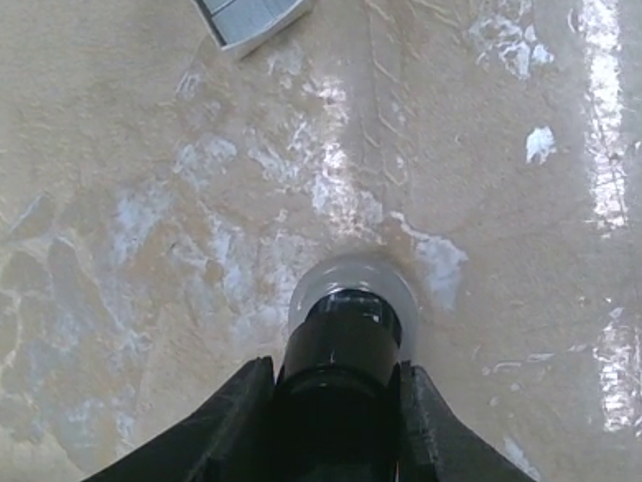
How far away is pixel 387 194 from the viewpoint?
20.0cm

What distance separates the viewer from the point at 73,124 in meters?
0.219

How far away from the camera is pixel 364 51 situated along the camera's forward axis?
0.651 feet

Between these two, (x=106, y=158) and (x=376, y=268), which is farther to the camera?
(x=106, y=158)

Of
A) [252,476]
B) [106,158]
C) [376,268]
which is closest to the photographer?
[252,476]

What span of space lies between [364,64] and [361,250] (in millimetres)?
57

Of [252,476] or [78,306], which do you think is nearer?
[252,476]

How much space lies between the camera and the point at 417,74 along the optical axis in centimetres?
19.6

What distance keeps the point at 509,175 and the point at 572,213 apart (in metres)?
0.022

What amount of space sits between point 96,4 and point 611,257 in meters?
0.181

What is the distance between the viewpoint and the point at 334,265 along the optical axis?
200 millimetres

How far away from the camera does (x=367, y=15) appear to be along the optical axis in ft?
0.648

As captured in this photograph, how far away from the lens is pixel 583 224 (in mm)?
188

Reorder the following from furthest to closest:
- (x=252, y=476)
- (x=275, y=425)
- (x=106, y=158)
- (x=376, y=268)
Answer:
1. (x=106, y=158)
2. (x=376, y=268)
3. (x=275, y=425)
4. (x=252, y=476)

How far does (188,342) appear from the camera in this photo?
0.216 metres

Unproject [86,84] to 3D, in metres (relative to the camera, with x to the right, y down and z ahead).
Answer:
(-0.076, -0.051, 0.218)

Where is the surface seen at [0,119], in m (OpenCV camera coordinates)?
(-0.107, -0.040, 0.224)

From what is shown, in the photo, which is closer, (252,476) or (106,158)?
(252,476)

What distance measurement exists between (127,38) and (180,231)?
0.064 metres

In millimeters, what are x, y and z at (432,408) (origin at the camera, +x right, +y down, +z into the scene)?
(19, 29, 110)

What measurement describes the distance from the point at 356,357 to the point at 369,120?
92 millimetres

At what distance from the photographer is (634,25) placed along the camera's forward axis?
0.598 feet

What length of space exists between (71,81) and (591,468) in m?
0.209
